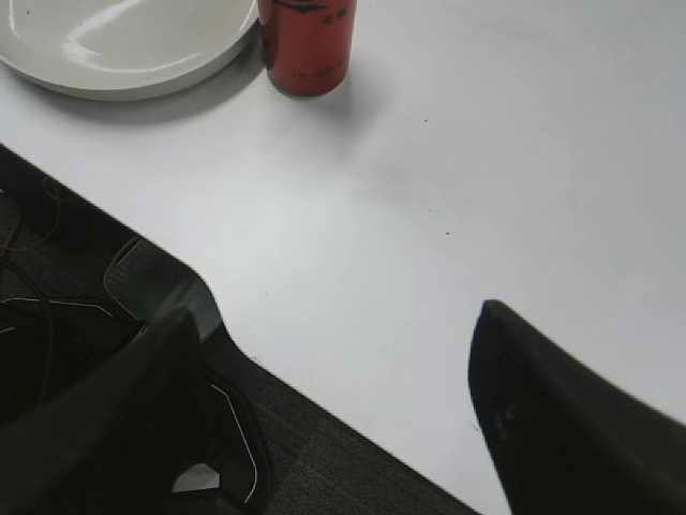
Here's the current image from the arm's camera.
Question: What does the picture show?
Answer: A white table seen from above, with a red can and a pale dish at its top edge, a dark floor with black items below, and two dark gripper fingers in the foreground.

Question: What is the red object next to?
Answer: A white plate

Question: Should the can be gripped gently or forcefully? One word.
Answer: Gently

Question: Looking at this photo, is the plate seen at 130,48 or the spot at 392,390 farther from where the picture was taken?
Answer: The plate seen at 130,48

